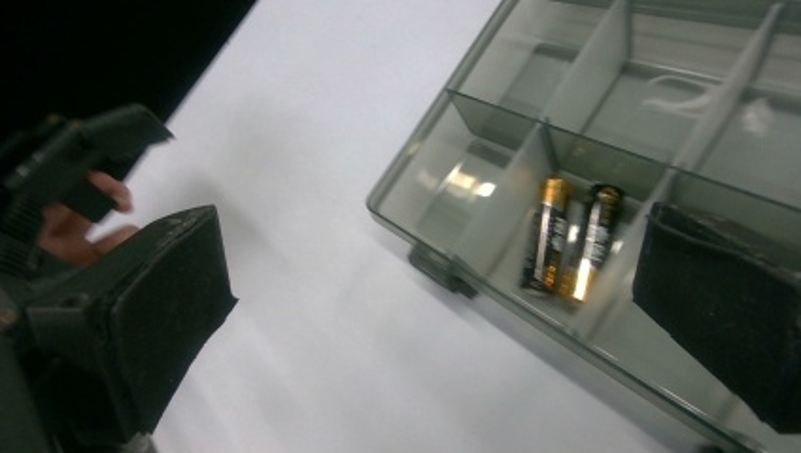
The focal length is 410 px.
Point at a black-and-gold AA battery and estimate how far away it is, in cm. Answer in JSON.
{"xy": [548, 223], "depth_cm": 16.7}
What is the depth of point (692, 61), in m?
0.171
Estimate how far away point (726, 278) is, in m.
0.065
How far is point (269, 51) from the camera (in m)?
0.341
